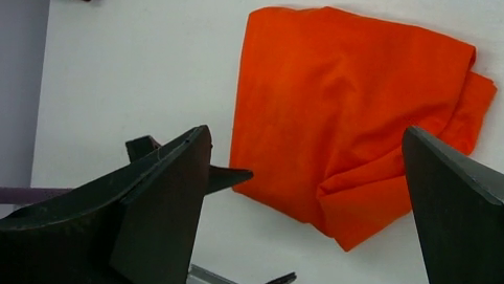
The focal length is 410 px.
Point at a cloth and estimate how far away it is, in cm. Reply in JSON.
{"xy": [335, 82], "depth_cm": 37.3}
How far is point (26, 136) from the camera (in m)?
0.755
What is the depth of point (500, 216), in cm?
7.4
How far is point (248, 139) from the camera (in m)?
0.440
